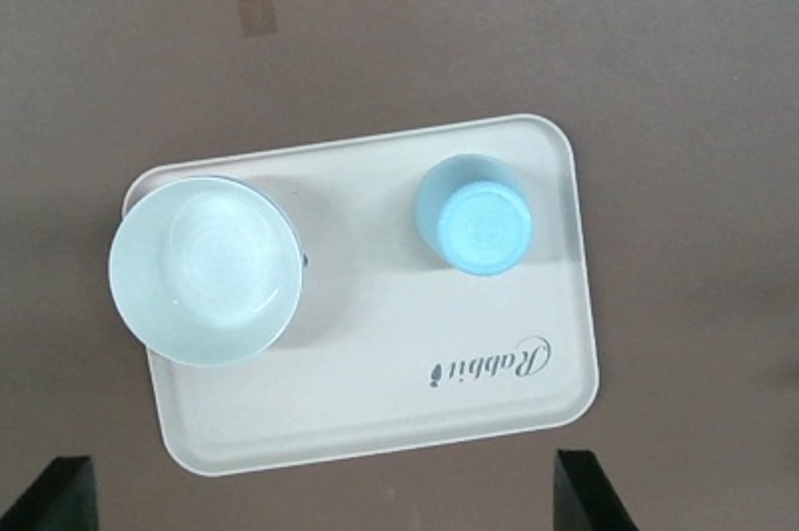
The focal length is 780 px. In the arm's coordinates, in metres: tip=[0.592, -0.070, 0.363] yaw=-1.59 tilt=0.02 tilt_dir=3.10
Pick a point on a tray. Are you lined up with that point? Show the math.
Tray: pixel (376, 390)
Spot straight below the gripper: (363, 205)
Offset right in the picture ≈ 0.007 m
Offset up in the picture ≈ -0.132 m
Picture right, in the arm's axes = (cos(yaw), sin(yaw)) = (cos(-1.59), sin(-1.59)) = (-0.019, -1.000)
Picture up, in the arm's axes = (-sin(yaw), cos(yaw)) = (1.000, -0.019)
Move = offset right · picture right + offset up · picture up = 0.007 · (-0.019, -1.000) + (-0.132) · (1.000, -0.019) = (-0.132, -0.004) m
New position = tip + move = (0.592, -0.070) + (-0.132, -0.004) = (0.460, -0.074) m
Length of the move = √((-0.132)² + (-0.004)²) = 0.132 m
Lined up (within 0.02 m)? 0.132 ≥ 0.02, so no
